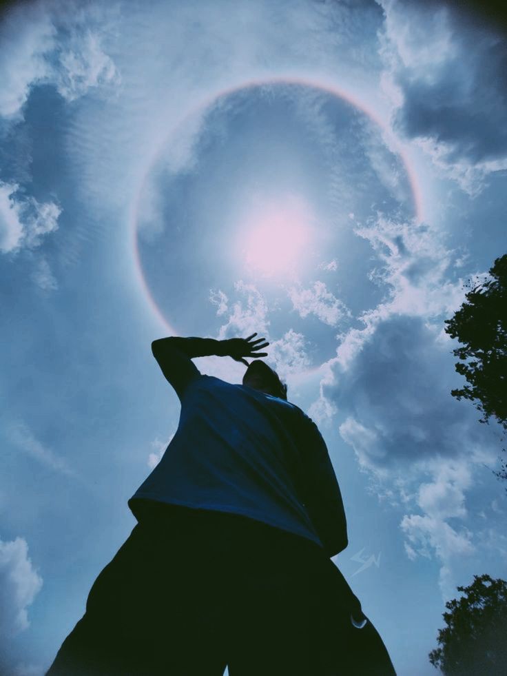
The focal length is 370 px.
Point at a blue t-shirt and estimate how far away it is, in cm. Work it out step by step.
Pixel: (248, 462)
Endpoints: (178, 426), (343, 509)
Size in pixels = √((343 - 178)² + (509 - 426)²) = 185 px
Real size ≈ 52.0 cm
Depth = focal length · real size / size in pixels = 370 · 52.0 / 185 = 104.0 cm
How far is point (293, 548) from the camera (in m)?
0.83
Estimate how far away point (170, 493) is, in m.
0.90
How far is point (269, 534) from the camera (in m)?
0.83
